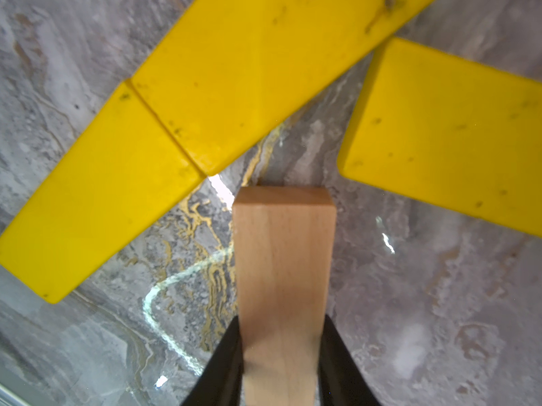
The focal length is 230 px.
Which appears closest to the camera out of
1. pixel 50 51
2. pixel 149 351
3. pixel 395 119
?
pixel 395 119

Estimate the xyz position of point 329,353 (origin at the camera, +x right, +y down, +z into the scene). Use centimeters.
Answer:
(1.9, 4.5, 7.3)

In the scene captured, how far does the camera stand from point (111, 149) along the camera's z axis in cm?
6.4

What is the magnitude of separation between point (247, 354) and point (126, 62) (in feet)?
0.33

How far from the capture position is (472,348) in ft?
0.30

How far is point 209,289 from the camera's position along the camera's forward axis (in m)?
0.10

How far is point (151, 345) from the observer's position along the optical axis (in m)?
0.12

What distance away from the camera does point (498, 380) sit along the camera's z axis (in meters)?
0.10

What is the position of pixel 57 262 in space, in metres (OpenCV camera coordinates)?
(-0.078, 0.020, 0.086)

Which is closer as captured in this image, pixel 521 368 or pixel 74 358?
pixel 521 368

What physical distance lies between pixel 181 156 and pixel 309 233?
40 millimetres

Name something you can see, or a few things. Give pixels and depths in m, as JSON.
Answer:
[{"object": "tan wood block", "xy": [284, 264], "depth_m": 0.071}, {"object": "slanted yellow block", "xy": [474, 157], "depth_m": 0.052}]

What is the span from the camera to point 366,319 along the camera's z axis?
0.310 ft

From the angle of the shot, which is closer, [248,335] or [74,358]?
[248,335]

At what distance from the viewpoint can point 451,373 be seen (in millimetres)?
100

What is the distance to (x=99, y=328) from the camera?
0.407 feet

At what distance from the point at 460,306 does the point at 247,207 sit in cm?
8.9

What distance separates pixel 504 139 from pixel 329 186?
1.67 inches
